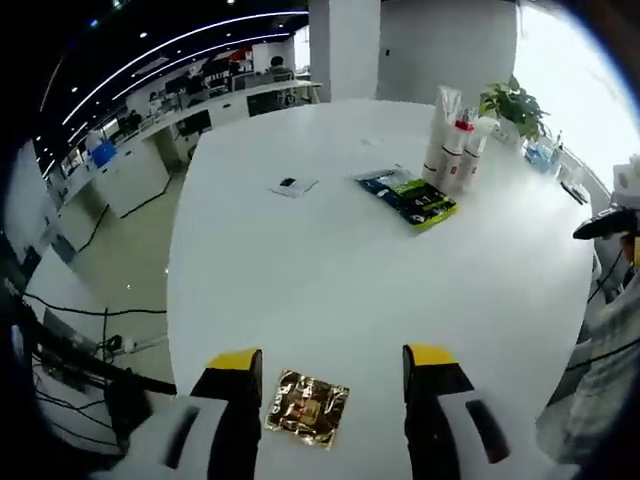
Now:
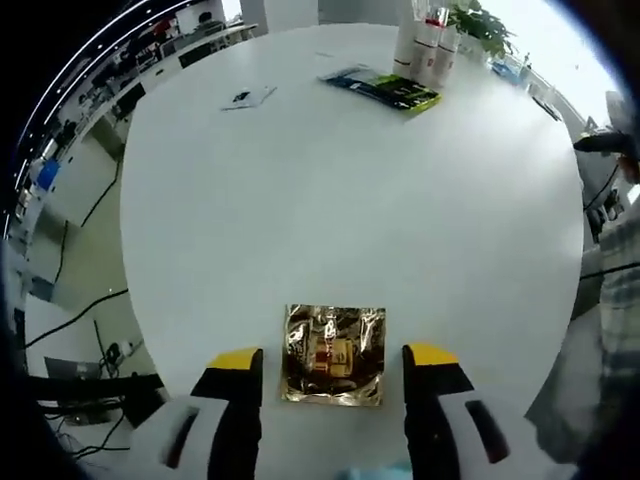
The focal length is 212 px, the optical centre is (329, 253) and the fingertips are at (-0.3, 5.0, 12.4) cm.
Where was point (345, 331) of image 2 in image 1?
[317, 396]
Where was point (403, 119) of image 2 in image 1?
[415, 232]
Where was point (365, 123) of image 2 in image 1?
[383, 233]
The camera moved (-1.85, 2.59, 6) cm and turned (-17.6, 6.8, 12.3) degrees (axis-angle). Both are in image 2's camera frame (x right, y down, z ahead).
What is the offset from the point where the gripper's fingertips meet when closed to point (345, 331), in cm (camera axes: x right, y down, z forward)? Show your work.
In image 1: (317, 396)
Lens distortion: too large to triangulate
Depth ≈ 12.4 cm
Right of the camera ≈ 1.0 cm
Down from the camera ≈ 4.8 cm
From the fingertips = (right, down, depth) - fingertips = (1.0, 4.8, 12.4) - (-0.3, 5.0, 12.4) = (1.3, -0.2, 0.0) cm
Between the fingers? yes
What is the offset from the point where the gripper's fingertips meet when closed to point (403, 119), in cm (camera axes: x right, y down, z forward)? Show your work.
In image 1: (415, 232)
Lens distortion: too large to triangulate
Depth ≈ 19.6 cm
Right of the camera ≈ 8.5 cm
Down from the camera ≈ -15.3 cm
From the fingertips = (right, down, depth) - fingertips = (8.5, -15.3, 19.6) - (-0.3, 5.0, 12.4) = (8.8, -20.3, 7.2) cm
Between the fingers? no
